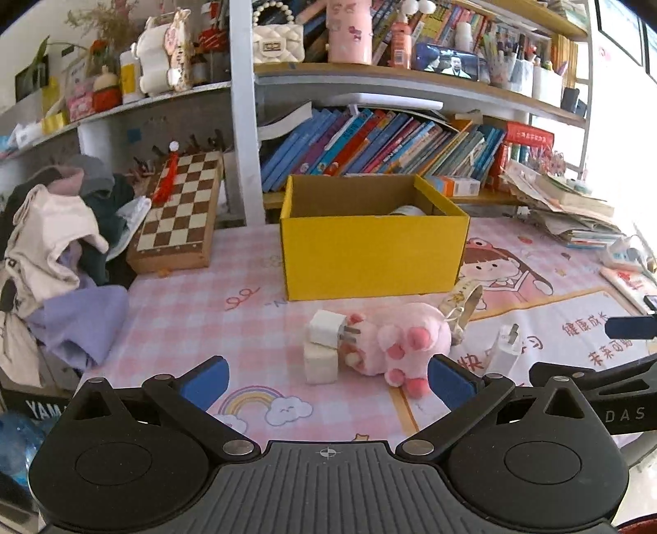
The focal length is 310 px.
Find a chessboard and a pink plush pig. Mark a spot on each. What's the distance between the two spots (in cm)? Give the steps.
Chessboard: pixel (174, 236), depth ≈ 45.4 cm
Pink plush pig: pixel (395, 344), depth ≈ 25.9 cm
Difference in the image plane ≈ 33.8 cm
Depth difference = 45.4 - 25.9 = 19.5 cm
Distance = √(difference in the image plane² + depth difference²) = √(33.8² + 19.5²) = 39.0 cm
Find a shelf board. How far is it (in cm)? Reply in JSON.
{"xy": [430, 89], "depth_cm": 61.4}
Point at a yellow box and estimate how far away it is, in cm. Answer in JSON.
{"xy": [343, 245], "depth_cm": 36.4}
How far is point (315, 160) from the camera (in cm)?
64.8
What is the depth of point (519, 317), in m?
0.369
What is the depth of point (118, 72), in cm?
43.4
